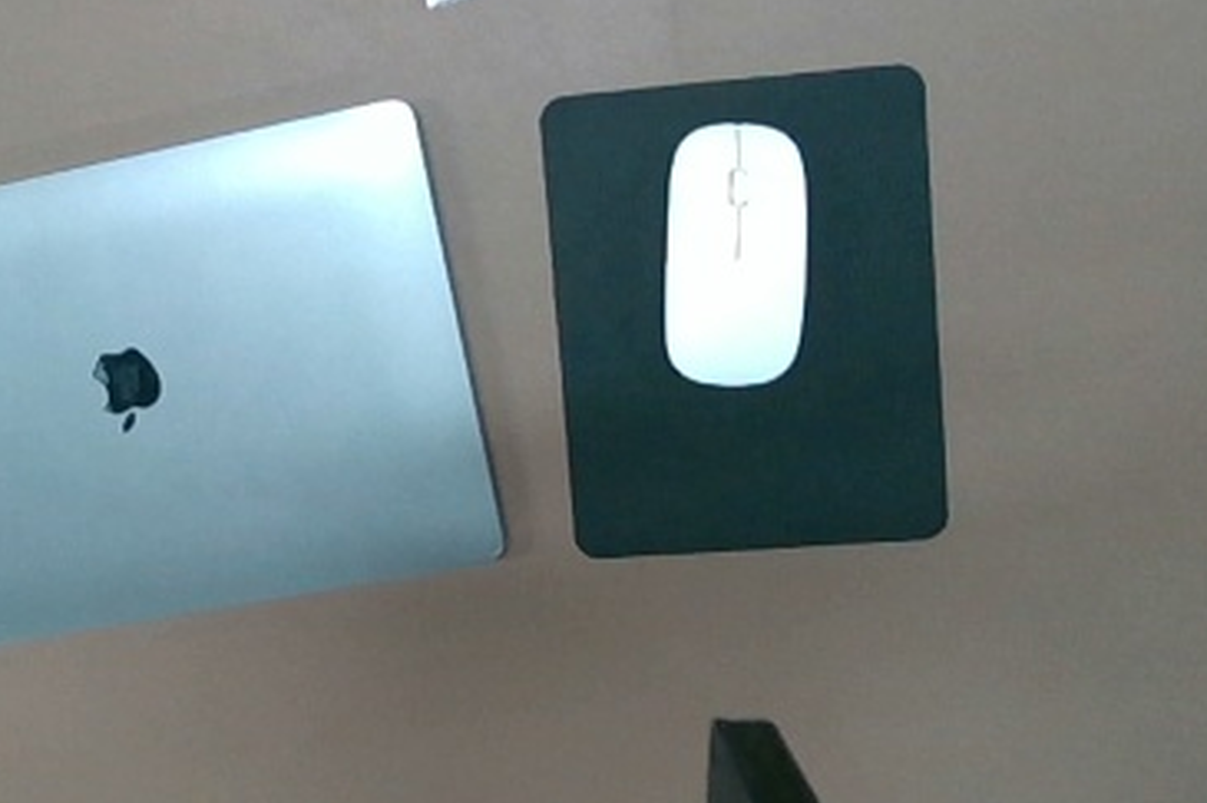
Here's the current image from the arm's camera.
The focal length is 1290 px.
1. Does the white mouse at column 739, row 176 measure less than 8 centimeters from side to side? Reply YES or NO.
YES
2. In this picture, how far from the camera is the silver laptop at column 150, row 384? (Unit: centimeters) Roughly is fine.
Looks like 58 centimeters.
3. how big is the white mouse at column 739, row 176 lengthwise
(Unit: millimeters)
Somewhere around 114 millimeters.
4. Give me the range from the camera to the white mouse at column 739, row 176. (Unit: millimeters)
Close to 551 millimeters.
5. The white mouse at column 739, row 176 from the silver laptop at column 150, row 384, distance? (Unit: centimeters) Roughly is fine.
Just about 28 centimeters.
